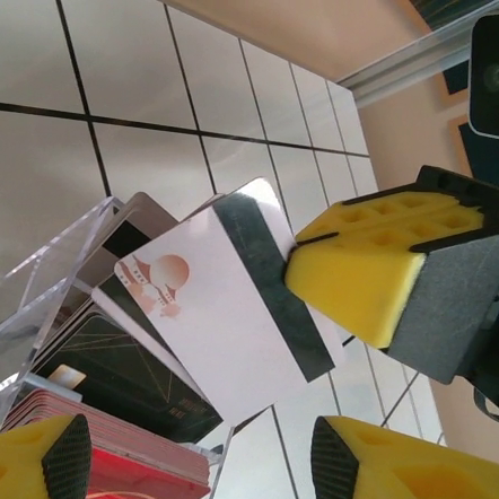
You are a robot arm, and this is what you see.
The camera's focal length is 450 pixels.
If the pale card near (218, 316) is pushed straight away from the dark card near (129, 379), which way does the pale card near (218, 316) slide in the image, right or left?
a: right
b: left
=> a
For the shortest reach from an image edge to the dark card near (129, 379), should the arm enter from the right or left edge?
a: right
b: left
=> b
